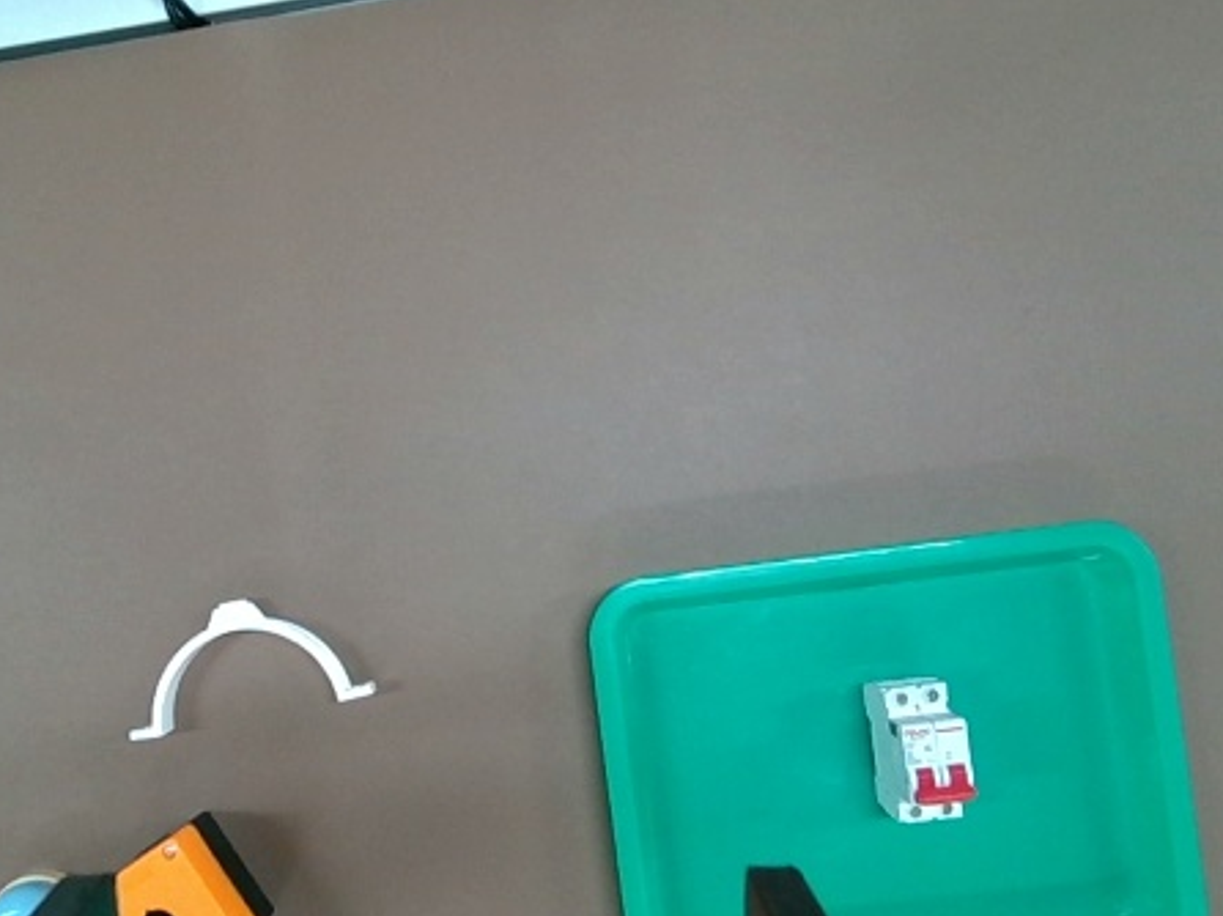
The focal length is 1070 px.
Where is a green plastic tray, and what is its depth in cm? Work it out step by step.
Pixel: (730, 670)
Edges: (613, 811), (1182, 740)
Apparent span = √((1182 - 613)² + (811 - 740)²) = 573 px
Real span ≈ 32.9 cm
Distance from the camera = focal length × real span / apparent span = 1070 × 32.9 / 573 = 61.4 cm
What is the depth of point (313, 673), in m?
0.657
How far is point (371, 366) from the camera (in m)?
0.660
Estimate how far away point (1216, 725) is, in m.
0.631
